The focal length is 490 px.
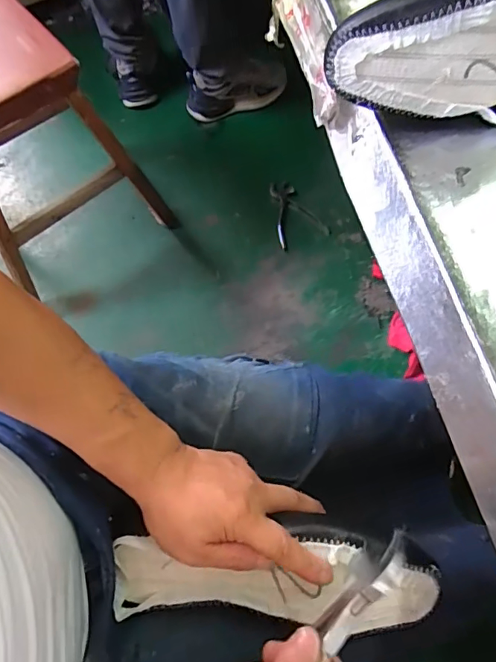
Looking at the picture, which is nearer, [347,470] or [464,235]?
[464,235]

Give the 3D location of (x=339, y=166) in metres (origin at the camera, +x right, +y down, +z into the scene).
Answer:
(0.080, -0.143, 0.425)

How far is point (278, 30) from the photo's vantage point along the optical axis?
0.54 metres

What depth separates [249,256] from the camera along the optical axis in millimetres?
1113

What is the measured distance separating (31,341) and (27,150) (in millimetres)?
1117

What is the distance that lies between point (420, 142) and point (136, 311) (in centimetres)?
80.3

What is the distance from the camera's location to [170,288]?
1096 mm

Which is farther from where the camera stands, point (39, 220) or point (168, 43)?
point (168, 43)

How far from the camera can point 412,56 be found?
1.129ft

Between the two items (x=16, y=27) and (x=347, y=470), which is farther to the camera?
(x=16, y=27)

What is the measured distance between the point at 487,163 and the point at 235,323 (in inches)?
29.29

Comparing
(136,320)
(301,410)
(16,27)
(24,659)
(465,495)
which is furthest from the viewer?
(136,320)

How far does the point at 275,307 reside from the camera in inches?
42.50

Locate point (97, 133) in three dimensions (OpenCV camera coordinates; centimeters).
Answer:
(-27.7, -36.4, 90.1)

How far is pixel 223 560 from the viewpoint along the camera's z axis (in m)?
0.36

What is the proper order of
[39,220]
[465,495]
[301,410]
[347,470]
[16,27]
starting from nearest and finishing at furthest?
[301,410] < [347,470] < [465,495] < [16,27] < [39,220]

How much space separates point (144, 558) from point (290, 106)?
1.09m

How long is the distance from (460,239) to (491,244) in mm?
21

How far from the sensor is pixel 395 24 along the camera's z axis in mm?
331

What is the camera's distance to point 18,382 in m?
0.35

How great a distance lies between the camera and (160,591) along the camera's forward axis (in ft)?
1.30

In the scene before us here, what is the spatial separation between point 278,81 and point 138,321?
0.69 meters

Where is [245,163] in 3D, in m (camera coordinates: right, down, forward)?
(-0.006, -0.411, 1.199)
